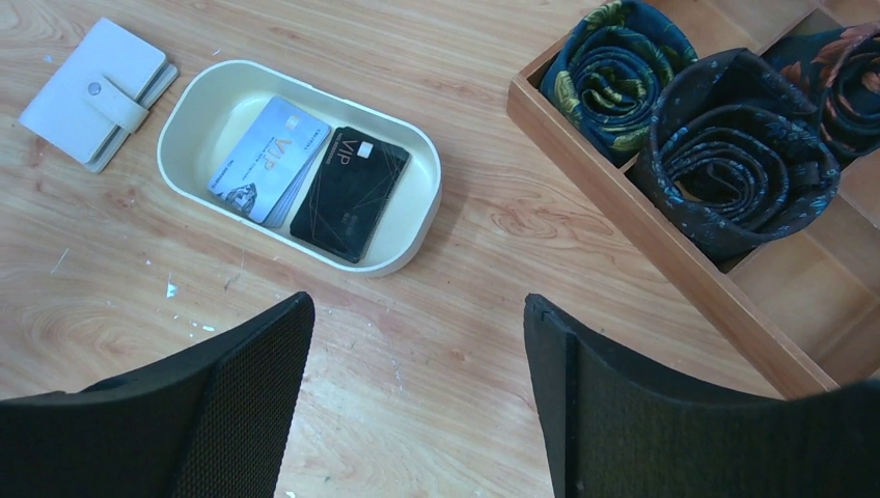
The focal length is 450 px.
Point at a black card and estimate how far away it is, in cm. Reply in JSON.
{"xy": [334, 223], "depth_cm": 31.0}
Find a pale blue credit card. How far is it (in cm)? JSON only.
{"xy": [279, 144], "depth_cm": 32.4}
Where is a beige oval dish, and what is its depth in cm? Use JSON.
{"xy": [227, 93], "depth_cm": 32.5}
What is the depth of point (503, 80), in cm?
33.3
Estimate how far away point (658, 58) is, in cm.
27.3
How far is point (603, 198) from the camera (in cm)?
29.2
